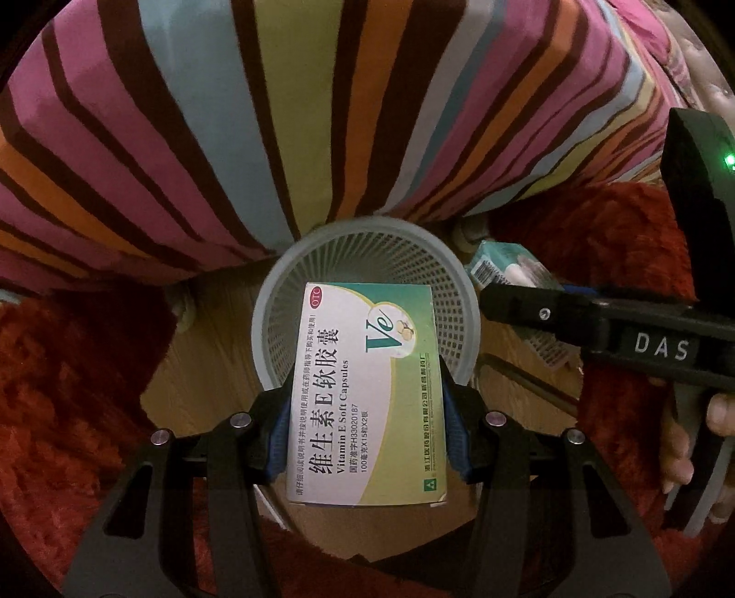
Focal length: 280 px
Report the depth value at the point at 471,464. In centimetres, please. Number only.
5.6
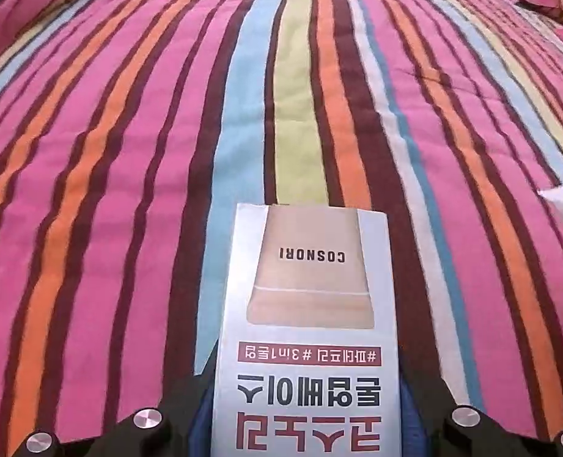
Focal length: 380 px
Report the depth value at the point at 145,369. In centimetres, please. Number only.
15.4
